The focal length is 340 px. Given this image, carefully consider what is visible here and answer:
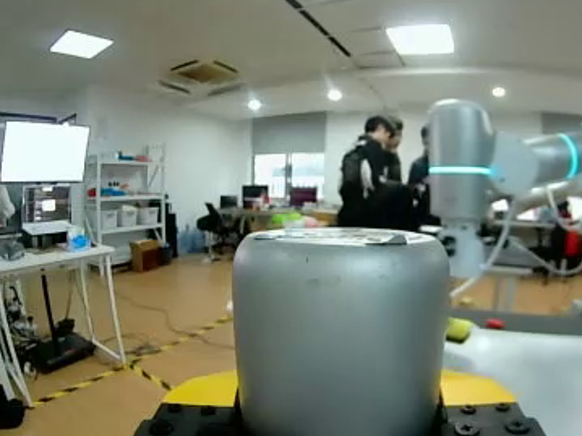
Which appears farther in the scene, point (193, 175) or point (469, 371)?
point (193, 175)

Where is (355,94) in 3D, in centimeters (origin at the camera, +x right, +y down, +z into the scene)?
(87.5, -175.0, 458.2)

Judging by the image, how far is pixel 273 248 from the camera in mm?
72

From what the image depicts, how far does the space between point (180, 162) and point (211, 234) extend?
1232 millimetres

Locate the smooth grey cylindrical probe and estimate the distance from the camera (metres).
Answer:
(341, 297), 0.064 metres

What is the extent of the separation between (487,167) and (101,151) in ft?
15.77

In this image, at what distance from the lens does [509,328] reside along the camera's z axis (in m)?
0.64

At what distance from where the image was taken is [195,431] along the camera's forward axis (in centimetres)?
6.8

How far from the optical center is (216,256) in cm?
523.6

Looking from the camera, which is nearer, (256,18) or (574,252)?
(256,18)

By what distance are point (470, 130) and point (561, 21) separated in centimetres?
288.5

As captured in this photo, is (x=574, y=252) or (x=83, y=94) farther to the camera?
(x=83, y=94)

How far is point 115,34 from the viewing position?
2.78 meters

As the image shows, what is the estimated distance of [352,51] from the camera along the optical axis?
3.38 m

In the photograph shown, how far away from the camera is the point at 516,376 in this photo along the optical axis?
1.418ft

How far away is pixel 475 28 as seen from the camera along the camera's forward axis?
8.096 feet

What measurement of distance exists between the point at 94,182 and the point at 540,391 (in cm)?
487.2

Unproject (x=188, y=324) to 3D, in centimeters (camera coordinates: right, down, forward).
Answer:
(-83.9, 84.2, 258.6)
